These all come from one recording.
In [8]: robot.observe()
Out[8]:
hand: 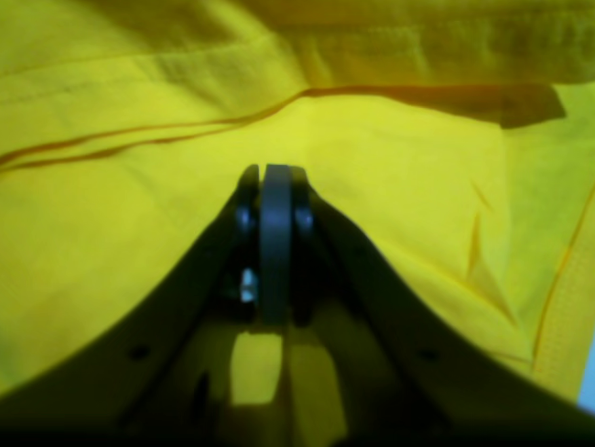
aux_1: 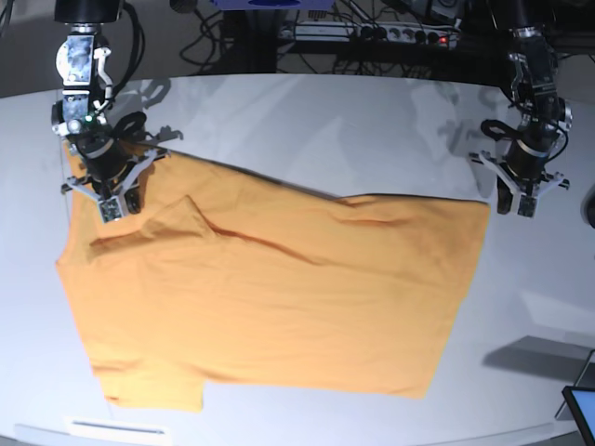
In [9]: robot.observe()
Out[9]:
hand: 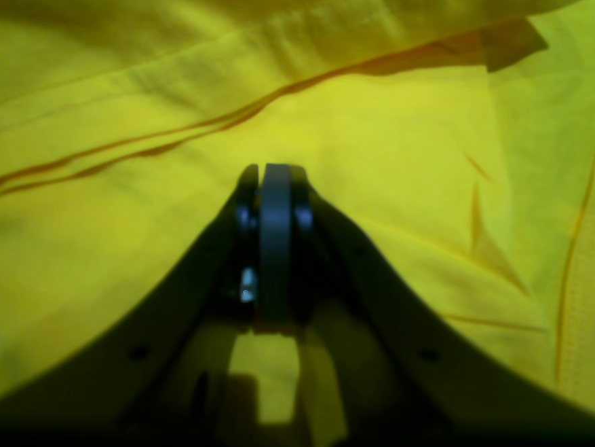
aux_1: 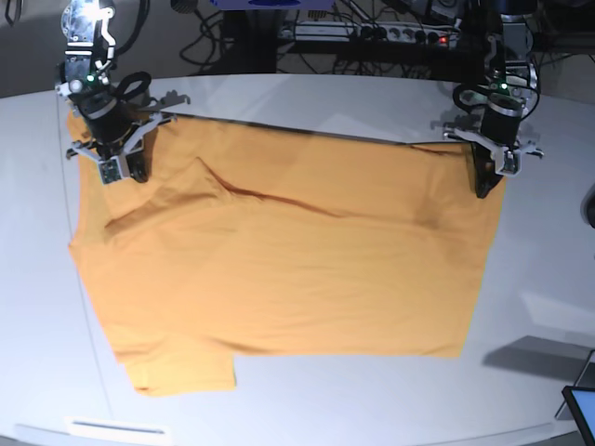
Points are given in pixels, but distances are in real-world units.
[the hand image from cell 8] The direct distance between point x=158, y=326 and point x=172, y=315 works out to 3 mm.
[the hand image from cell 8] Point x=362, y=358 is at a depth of 68 mm.
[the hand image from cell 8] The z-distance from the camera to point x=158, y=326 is 61 mm.
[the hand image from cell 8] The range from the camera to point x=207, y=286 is 71 mm.
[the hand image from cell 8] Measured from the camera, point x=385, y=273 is 76 mm away.
